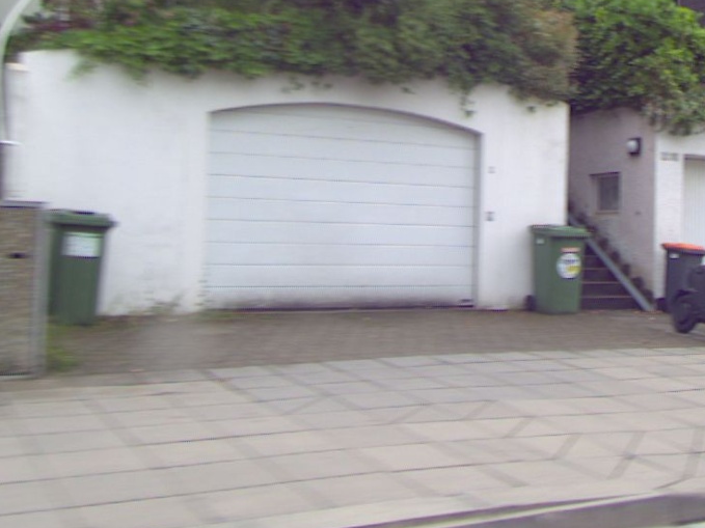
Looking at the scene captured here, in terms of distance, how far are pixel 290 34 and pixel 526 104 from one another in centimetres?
330

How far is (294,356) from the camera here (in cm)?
870

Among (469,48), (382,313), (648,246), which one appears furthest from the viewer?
(648,246)

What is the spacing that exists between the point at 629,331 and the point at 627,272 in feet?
11.9

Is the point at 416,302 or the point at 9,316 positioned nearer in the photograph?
the point at 9,316

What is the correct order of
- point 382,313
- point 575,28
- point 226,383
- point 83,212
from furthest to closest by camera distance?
1. point 575,28
2. point 382,313
3. point 83,212
4. point 226,383

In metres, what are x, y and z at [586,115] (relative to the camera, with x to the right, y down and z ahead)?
(3.56, -2.17, 15.17)

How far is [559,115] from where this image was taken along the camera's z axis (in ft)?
42.9

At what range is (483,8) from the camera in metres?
12.1

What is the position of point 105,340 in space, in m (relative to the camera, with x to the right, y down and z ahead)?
(-2.05, 0.61, 9.02)

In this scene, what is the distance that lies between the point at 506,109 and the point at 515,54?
0.72 meters

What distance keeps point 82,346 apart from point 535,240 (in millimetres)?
5951

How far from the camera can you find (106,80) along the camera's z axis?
35.6 ft

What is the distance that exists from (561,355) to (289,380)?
8.66 ft

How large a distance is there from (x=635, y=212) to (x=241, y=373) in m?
7.99

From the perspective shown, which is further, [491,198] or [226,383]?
[491,198]

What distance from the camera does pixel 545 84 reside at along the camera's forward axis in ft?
42.1

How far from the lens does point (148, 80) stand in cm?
1105

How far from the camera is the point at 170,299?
11.2 m

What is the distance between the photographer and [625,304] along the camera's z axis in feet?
43.1

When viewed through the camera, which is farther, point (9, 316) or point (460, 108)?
point (460, 108)

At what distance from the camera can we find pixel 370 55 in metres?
11.5

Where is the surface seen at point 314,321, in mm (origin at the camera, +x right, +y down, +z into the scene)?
(-371, 564, 10891)
